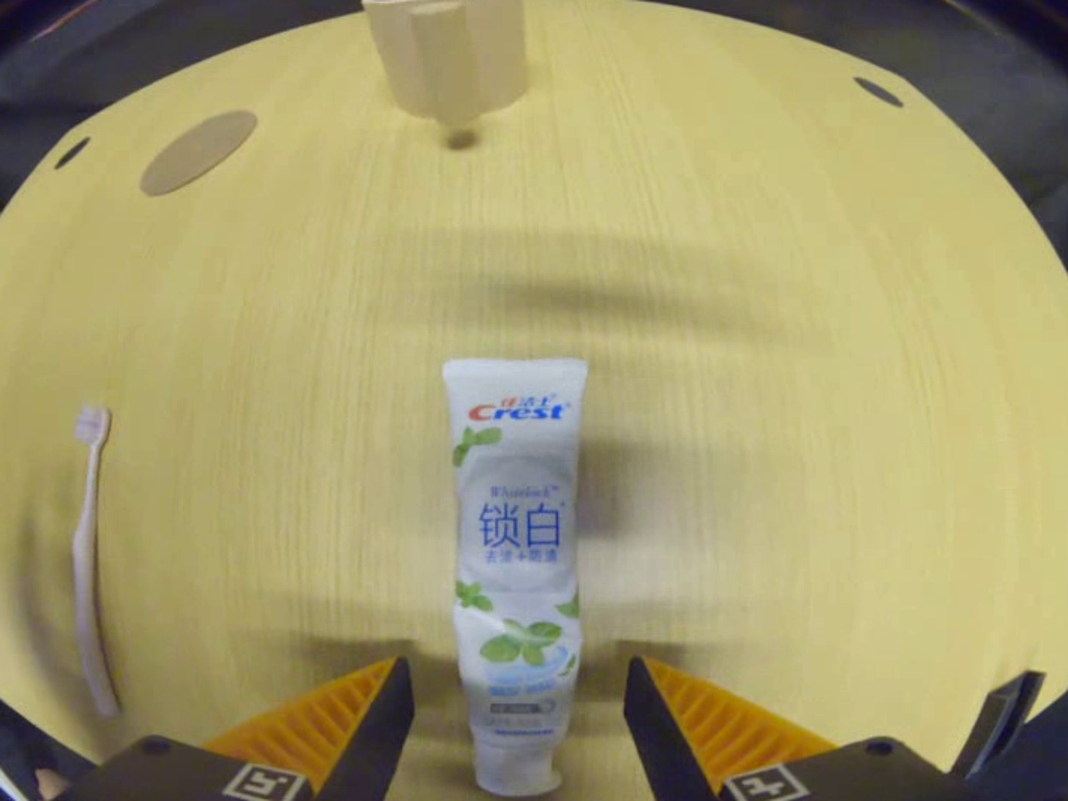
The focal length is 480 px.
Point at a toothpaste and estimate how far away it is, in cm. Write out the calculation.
Location: (515, 557)
Opposite edges: (456, 579), (576, 579)
Apparent span = 576 − 456 = 120 px
True span ≈ 3.4 cm
Depth = focal length × true span ÷ apparent span = 480 × 3.4 ÷ 120 = 13.6 cm
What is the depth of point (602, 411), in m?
0.16
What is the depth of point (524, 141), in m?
0.18
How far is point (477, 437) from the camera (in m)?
0.14
